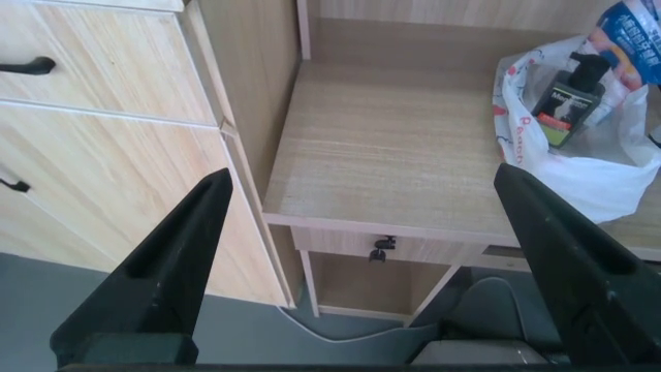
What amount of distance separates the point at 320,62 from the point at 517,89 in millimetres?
329

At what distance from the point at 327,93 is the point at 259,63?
15.4 cm

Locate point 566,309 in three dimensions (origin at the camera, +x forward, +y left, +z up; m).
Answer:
(0.089, -0.063, -0.031)

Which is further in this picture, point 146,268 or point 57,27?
point 57,27

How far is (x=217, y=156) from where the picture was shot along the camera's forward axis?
41.0 centimetres

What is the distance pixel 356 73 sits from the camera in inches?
23.25

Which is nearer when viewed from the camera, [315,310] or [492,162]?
[492,162]

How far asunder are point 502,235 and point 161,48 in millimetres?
424

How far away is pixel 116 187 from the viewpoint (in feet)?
1.708

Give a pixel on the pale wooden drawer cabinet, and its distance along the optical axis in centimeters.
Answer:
(93, 134), 41.6 centimeters

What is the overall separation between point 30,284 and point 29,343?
0.207 metres

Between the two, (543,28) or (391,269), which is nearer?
(543,28)

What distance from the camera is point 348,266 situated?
1000 mm

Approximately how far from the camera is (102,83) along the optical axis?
1.110 feet

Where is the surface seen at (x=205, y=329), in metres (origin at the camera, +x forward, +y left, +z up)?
(1.036, 0.385, -0.422)

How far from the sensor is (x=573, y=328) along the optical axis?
8.6cm

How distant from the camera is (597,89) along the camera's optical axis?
43.3 centimetres

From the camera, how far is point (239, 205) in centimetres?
50.3
